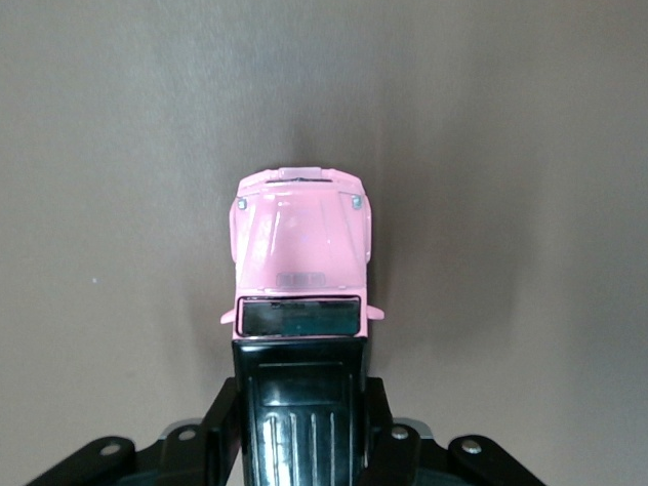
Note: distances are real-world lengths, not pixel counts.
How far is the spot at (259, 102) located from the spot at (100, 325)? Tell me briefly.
Just about 116 millimeters.

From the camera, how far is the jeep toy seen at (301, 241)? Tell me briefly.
Around 138 millimeters.

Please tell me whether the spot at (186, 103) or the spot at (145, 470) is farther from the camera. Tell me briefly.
The spot at (186, 103) is more distant.

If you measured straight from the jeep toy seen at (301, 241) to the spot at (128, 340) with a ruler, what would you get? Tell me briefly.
Roughly 95 millimeters.

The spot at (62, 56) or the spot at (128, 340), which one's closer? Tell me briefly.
The spot at (62, 56) is closer to the camera.

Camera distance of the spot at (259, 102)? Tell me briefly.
Roughly 151 millimeters from the viewpoint.

